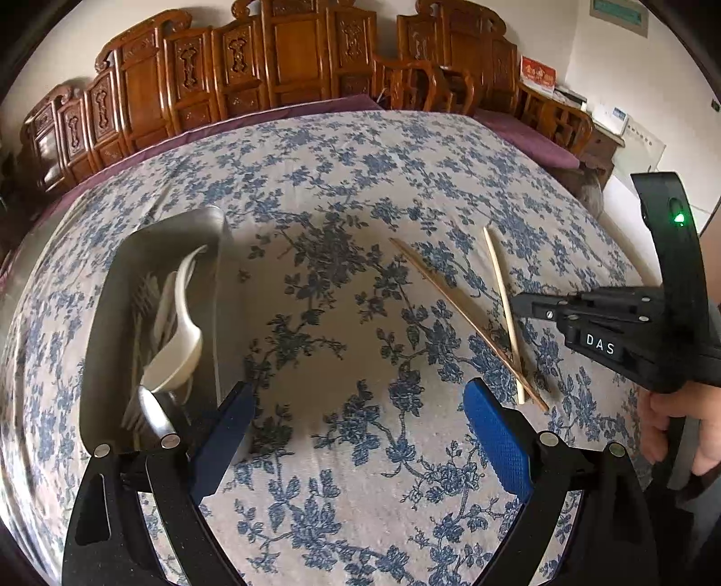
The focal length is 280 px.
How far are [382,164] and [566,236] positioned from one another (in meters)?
0.28

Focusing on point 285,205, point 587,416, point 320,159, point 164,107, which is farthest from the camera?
point 164,107

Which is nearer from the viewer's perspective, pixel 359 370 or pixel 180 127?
pixel 359 370

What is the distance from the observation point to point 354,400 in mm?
179

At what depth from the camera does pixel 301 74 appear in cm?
83.6

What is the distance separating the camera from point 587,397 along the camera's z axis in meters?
0.17

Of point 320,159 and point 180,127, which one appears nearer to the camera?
point 320,159

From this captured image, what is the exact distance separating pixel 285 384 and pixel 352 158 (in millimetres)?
333

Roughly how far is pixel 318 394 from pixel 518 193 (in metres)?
0.39

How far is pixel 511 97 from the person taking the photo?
1017mm

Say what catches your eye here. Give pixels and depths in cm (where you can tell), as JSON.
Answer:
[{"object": "metal spoon", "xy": [153, 415], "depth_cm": 11.8}, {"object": "floral tablecloth", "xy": [343, 189], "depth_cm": 31.6}, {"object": "steel tray", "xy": [104, 316]}]

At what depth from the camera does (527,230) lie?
0.964ft

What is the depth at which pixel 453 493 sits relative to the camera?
14.1 centimetres

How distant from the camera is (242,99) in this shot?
33.41 inches

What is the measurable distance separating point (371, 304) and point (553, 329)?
0.569 ft

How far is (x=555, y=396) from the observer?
0.580ft

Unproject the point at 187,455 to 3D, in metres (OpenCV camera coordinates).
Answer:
(-0.052, 0.045, 0.063)

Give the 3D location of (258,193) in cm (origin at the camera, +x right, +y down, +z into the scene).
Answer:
(-12.8, -14.4, 31.4)
